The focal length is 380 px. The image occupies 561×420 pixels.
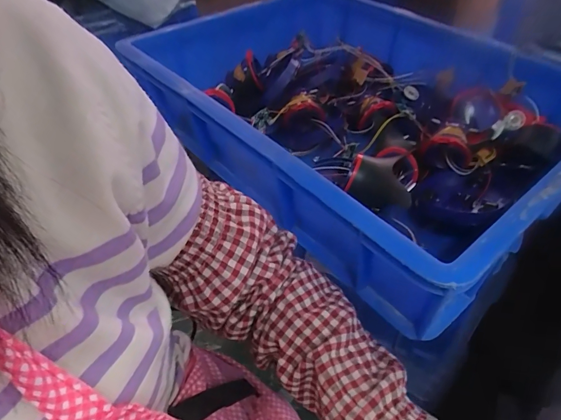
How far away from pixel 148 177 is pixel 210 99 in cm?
25.3

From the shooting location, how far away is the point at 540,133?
472mm

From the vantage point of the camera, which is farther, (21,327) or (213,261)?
(213,261)

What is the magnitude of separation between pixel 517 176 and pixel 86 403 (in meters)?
0.490

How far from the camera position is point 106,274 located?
0.702ft

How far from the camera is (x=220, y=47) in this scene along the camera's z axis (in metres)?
0.651

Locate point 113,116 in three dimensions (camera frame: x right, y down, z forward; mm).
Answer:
(-84, -47, 211)

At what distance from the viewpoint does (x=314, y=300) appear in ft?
1.075

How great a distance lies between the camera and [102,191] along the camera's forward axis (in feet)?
0.652

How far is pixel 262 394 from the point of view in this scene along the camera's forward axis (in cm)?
45.8

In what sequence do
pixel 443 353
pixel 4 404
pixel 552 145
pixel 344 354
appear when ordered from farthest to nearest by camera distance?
pixel 443 353
pixel 552 145
pixel 344 354
pixel 4 404

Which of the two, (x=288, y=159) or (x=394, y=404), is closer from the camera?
(x=394, y=404)

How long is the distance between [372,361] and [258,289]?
0.116 meters

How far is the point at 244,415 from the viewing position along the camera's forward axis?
402 mm

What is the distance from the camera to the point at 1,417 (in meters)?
0.169

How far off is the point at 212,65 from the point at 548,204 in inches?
20.76

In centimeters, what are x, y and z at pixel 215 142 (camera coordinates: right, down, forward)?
(-7.8, -8.3, 49.7)

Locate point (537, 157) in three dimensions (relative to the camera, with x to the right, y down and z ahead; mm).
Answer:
(327, -66, 462)

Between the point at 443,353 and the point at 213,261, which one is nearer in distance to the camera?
the point at 213,261

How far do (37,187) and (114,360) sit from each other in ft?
0.316

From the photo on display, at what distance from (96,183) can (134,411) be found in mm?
121

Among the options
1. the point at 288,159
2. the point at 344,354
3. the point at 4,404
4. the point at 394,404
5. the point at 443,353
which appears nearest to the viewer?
the point at 4,404

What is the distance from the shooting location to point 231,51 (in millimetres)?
642
